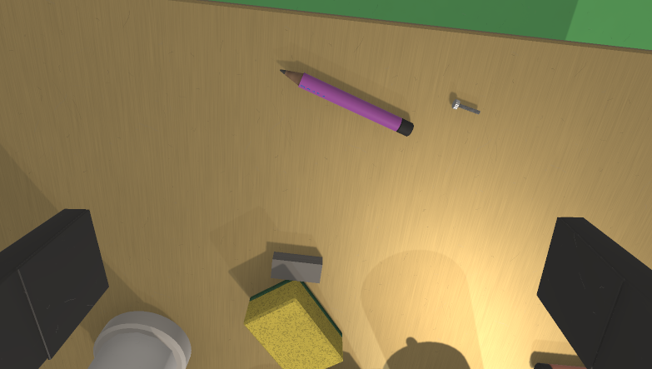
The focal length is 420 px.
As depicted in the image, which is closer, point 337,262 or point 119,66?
point 119,66

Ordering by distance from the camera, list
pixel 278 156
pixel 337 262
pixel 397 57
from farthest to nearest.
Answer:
pixel 337 262, pixel 278 156, pixel 397 57

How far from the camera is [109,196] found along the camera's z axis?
0.353 meters

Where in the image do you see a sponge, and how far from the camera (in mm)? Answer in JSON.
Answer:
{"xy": [294, 329], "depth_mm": 365}

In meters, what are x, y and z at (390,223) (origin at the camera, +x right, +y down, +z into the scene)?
(0.057, 0.034, 0.362)

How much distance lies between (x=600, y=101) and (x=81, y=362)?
0.541m

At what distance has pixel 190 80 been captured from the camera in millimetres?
313

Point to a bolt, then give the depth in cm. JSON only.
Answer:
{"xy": [457, 105], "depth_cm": 31.2}

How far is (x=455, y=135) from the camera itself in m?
0.329

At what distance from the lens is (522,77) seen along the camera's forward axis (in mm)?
311

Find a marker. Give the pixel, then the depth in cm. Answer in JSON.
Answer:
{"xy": [350, 102], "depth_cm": 30.8}

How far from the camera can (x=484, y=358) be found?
1.400ft

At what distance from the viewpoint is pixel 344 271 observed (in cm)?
38.3

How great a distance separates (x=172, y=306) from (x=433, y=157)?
28.2cm

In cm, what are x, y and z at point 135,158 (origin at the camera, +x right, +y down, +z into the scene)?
(-15.5, -2.1, 33.9)

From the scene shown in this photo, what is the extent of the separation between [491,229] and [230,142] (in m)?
0.236

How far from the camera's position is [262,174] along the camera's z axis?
1.129 feet

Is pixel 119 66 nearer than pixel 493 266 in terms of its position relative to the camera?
Yes

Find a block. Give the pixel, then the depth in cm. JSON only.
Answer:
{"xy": [296, 267], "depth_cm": 36.7}

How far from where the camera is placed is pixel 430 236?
0.367 metres

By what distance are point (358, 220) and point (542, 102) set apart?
172 mm
